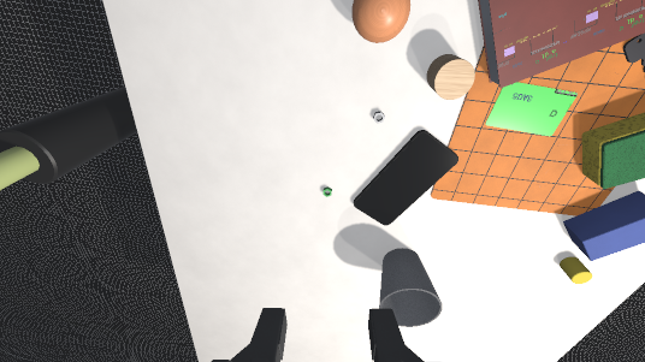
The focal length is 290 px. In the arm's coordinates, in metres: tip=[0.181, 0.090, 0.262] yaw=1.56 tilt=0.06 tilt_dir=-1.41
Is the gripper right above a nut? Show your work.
Nut: at (378, 113)
Where the gripper would land: (342, 115)
Gap right in the picture ≈ 0.044 m
Gap up in the picture ≈ 0.004 m
Picture right, in the arm's axes = (cos(yaw), sin(yaw)) = (cos(1.56), sin(1.56)) = (0.011, 1.000)
Picture up, in the arm's axes = (-sin(yaw), cos(yaw)) = (-1.000, 0.011)
Move = gap right * picture right + gap up * picture up = 0.044 * (0.011, 1.000) + 0.004 * (-1.000, 0.011) = (-0.004, 0.044) m
Goal = tip + move = (0.181, 0.090) + (-0.004, 0.044) = (0.177, 0.134) m
Distance to move = sqrt((-0.004)^2 + 0.044^2) = 0.044 m
Lined up (within 0.02 m)? 0.044 >= 0.02, so no
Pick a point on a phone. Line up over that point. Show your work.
Phone: at (406, 178)
Where the gripper would land: (342, 115)
Gap right in the picture ≈ 0.091 m
Gap up in the picture ≈ -0.087 m
Picture right, in the arm's axes = (cos(yaw), sin(yaw)) = (cos(1.56), sin(1.56)) = (0.011, 1.000)
Picture up, in the arm's axes = (-sin(yaw), cos(yaw)) = (-1.000, 0.011)
Move = gap right * picture right + gap up * picture up = 0.091 * (0.011, 1.000) + (-0.087) * (-1.000, 0.011) = (0.088, 0.090) m
Goal = tip + move = (0.181, 0.090) + (0.088, 0.090) = (0.269, 0.180) m
Distance to move = sqrt(0.088^2 + 0.090^2) = 0.126 m
Lined up to begin with (within 0.02 m)? 0.126 >= 0.02, so no
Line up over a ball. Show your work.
Ball: at (380, 7)
Where the gripper would land: (342, 115)
Gap right in the picture ≈ 0.033 m
Gap up in the picture ≈ 0.115 m
Picture right, in the arm's axes = (cos(yaw), sin(yaw)) = (cos(1.56), sin(1.56)) = (0.011, 1.000)
Picture up, in the arm's axes = (-sin(yaw), cos(yaw)) = (-1.000, 0.011)
Move = gap right * picture right + gap up * picture up = 0.033 * (0.011, 1.000) + 0.115 * (-1.000, 0.011) = (-0.115, 0.034) m
Goal = tip + move = (0.181, 0.090) + (-0.115, 0.034) = (0.066, 0.124) m
Distance to move = sqrt((-0.115)^2 + 0.034^2) = 0.120 m
Lined up to begin with (within 0.02 m)? 0.120 >= 0.02, so no
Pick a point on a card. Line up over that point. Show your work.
Card: at (531, 108)
Where the gripper would land: (342, 115)
Gap right in the picture ≈ 0.227 m
Gap up in the picture ≈ 0.008 m
Picture right, in the arm's axes = (cos(yaw), sin(yaw)) = (cos(1.56), sin(1.56)) = (0.011, 1.000)
Picture up, in the arm's axes = (-sin(yaw), cos(yaw)) = (-1.000, 0.011)
Move = gap right * picture right + gap up * picture up = 0.227 * (0.011, 1.000) + 0.008 * (-1.000, 0.011) = (-0.006, 0.227) m
Goal = tip + move = (0.181, 0.090) + (-0.006, 0.227) = (0.175, 0.317) m
Distance to move = sqrt((-0.006)^2 + 0.227^2) = 0.227 m
Lined up to begin with (within 0.02 m)? 0.227 >= 0.02, so no
